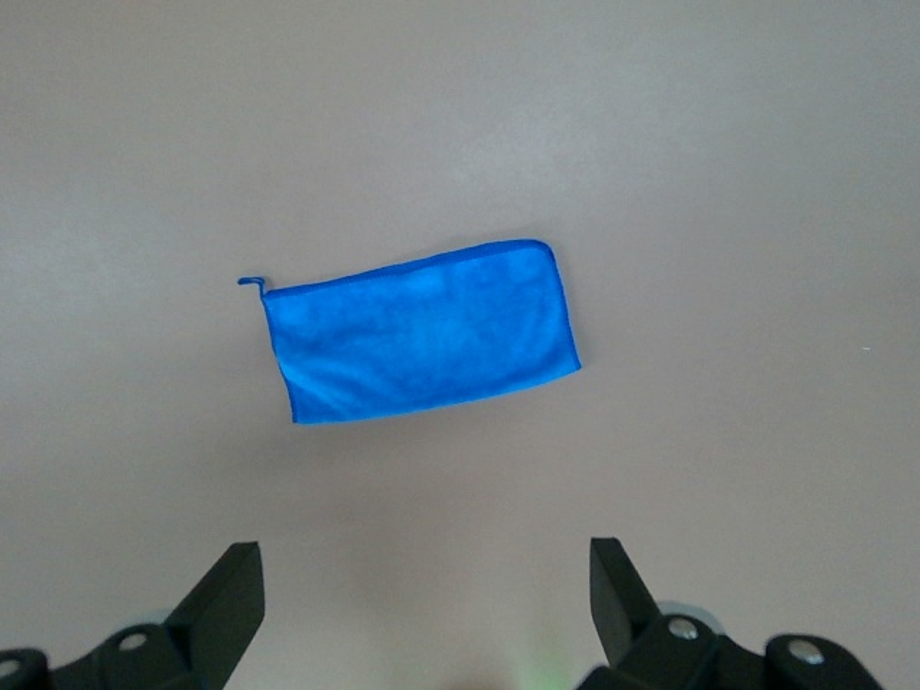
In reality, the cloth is 152 millimetres wide.
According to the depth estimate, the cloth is 559 millimetres from the camera.
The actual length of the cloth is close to 298 millimetres.
